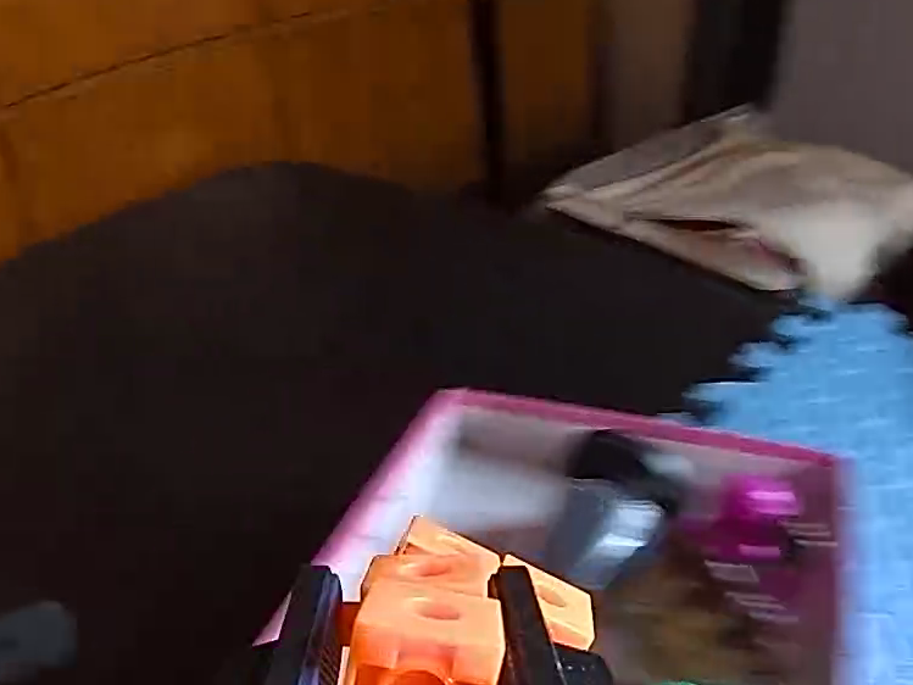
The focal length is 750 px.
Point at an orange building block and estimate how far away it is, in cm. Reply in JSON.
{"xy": [424, 656], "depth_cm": 10.0}
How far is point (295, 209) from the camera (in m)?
0.742
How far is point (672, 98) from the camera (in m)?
1.344
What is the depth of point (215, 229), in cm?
72.5
